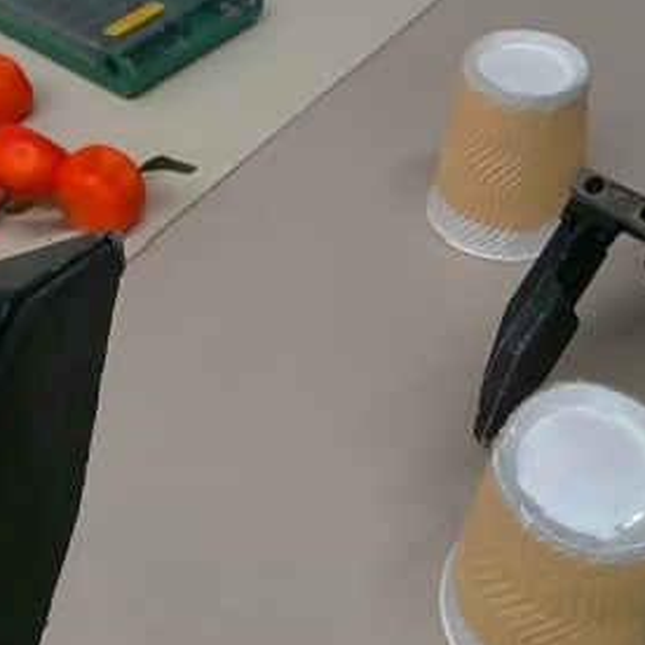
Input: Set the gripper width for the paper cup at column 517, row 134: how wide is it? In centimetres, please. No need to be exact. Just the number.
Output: 6
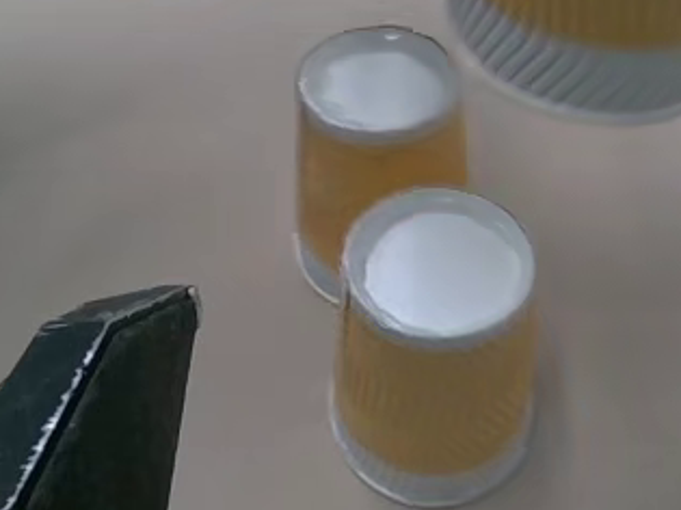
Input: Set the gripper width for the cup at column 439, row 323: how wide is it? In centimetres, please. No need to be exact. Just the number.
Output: 5
